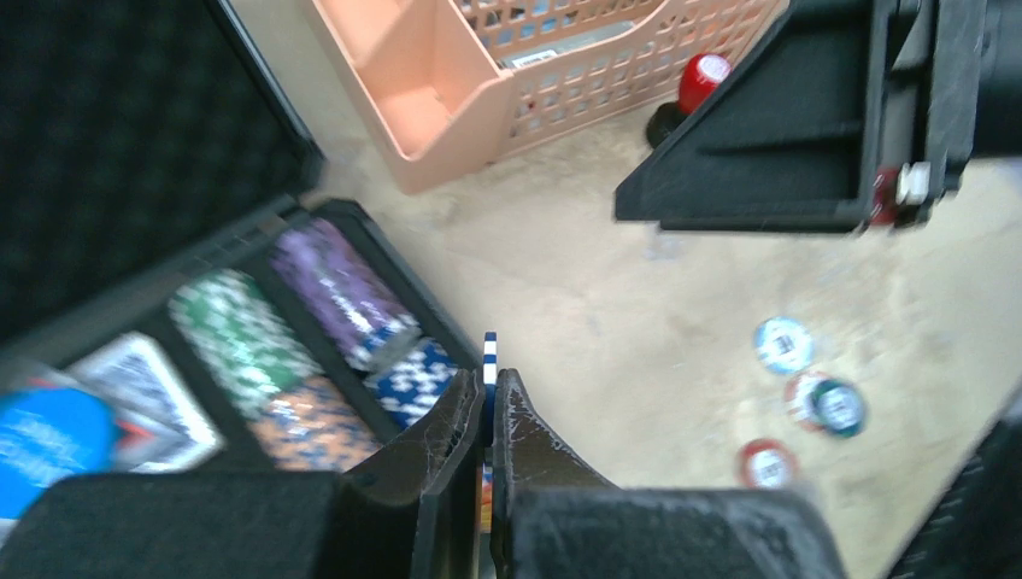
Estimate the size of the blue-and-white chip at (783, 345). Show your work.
Real span ~ 4.2 cm
Edge pixels: (783, 317), (783, 374)
Apparent span = 374 - 317 = 57 px
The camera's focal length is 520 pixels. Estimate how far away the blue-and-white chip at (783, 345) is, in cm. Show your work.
Depth = focal length * real span / apparent span = 520 * 4.2 / 57 = 38.3 cm
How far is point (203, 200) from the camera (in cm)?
27.3
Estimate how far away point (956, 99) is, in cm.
13.9
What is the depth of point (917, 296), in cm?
40.5
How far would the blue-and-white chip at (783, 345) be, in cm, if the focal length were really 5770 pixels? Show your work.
Depth = focal length * real span / apparent span = 5770 * 4.2 / 57 = 425.2 cm
